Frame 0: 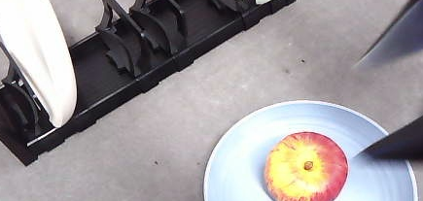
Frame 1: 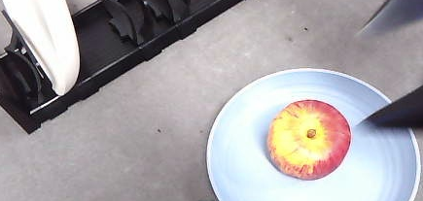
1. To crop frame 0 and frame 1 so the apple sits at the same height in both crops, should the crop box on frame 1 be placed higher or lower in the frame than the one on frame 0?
higher
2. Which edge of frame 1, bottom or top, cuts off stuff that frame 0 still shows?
top
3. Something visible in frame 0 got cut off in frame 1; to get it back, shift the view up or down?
up
